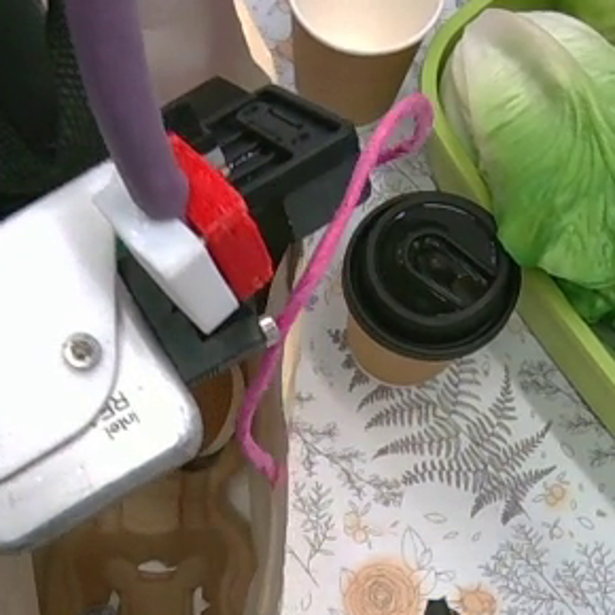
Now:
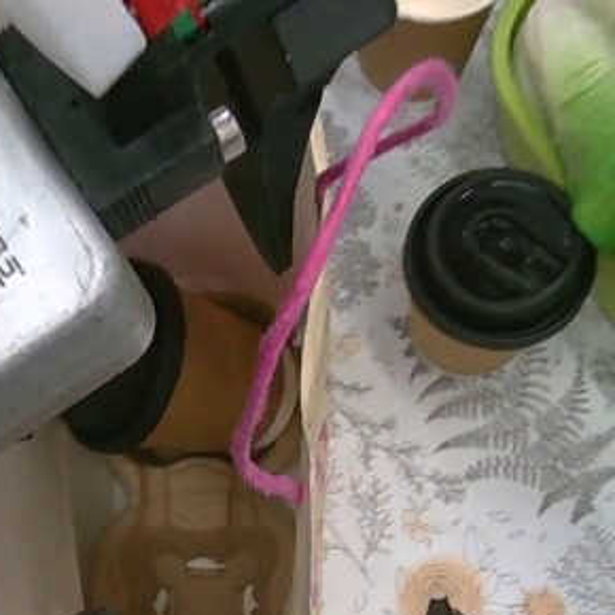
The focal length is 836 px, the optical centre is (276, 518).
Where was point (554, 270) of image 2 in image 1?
[482, 286]
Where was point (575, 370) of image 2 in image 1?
[503, 380]
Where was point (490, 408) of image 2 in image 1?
[425, 416]
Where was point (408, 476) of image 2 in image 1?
[349, 480]
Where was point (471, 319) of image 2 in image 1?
[407, 331]
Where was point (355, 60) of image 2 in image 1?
[292, 86]
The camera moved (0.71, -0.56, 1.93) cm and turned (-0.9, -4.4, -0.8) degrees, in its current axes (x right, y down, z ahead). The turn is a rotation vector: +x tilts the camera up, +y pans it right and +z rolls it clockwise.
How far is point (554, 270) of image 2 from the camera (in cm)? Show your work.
Match in image 1: (482, 286)
Lens distortion: small
Without the rotation = (482, 286) rotated by (0.9, 4.4, 0.8) degrees = (556, 270)
Parallax in x = 556 - 554 = 2 px, too small to triangulate
Depth by eye ≈ 37.2 cm
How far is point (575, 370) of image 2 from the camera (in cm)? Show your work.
Match in image 1: (503, 380)
Lens distortion: small
Without the rotation = (503, 380) rotated by (0.9, 4.4, 0.8) degrees = (576, 367)
Parallax in y = 367 - 370 = -3 px, too small to triangulate
Depth by eye ≈ 47.3 cm
